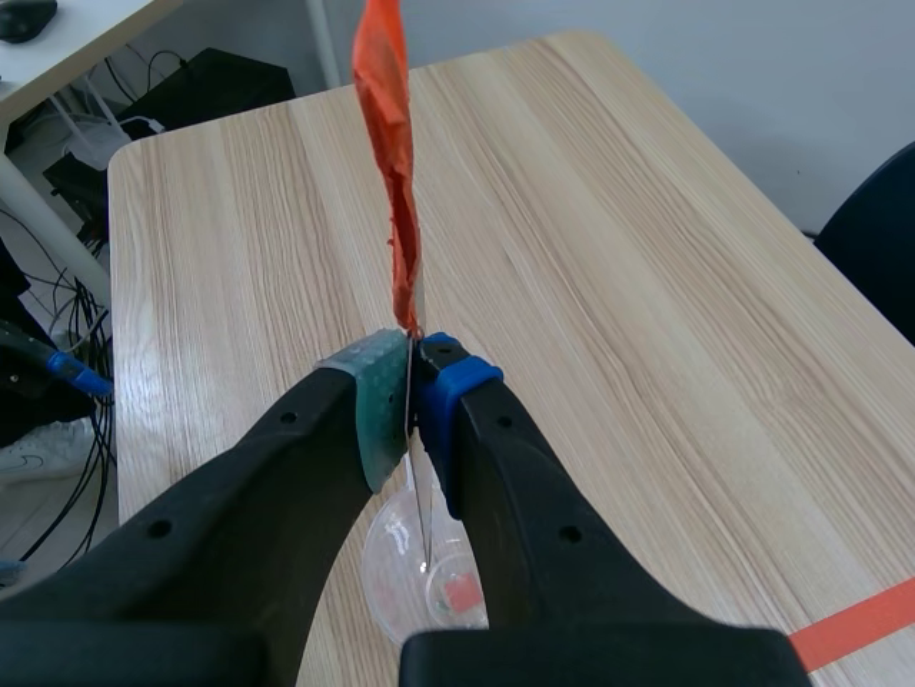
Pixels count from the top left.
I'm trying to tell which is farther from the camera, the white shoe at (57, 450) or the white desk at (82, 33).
the white shoe

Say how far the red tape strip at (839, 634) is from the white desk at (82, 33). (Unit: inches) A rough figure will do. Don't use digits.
forty inches

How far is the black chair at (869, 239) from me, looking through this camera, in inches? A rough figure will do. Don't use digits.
twenty inches

